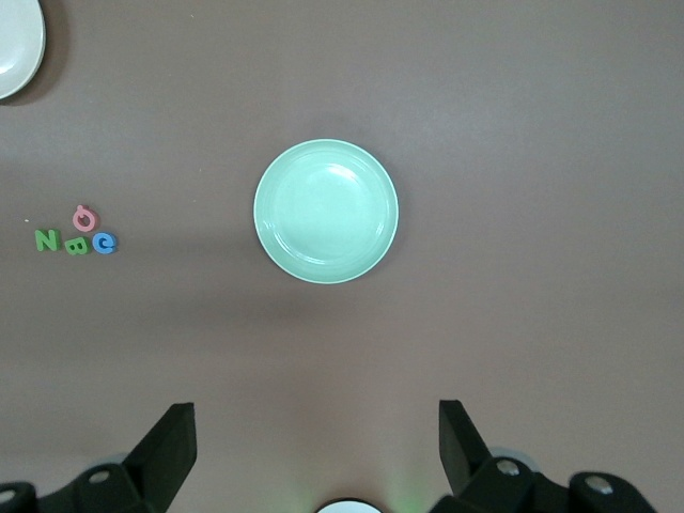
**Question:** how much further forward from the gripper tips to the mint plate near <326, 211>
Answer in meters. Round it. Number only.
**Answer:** 0.43

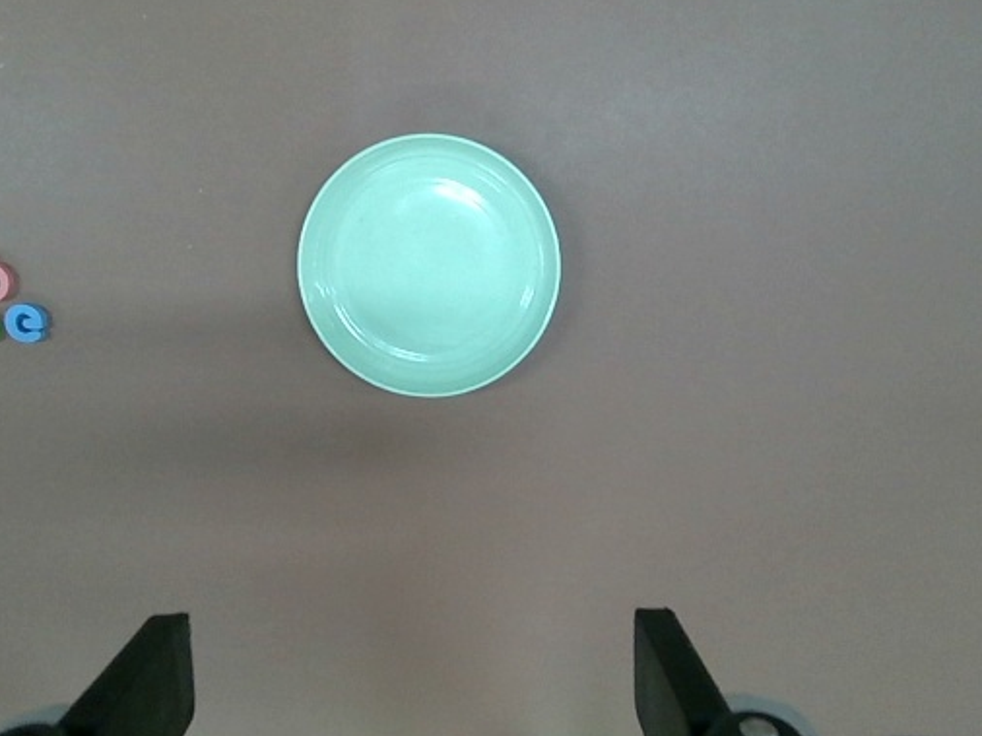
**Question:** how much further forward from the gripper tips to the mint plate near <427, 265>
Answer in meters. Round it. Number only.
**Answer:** 0.43

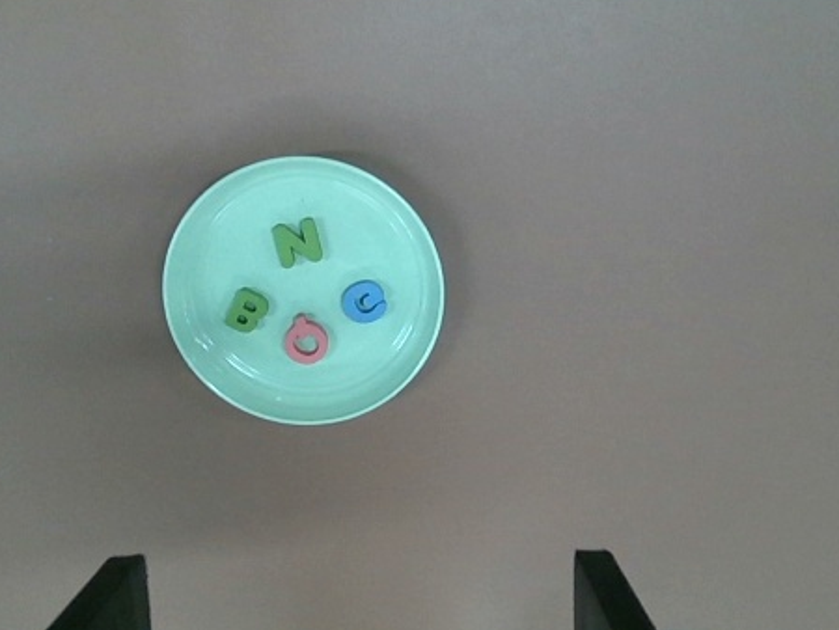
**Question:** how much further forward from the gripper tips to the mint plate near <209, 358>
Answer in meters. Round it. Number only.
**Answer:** 0.37

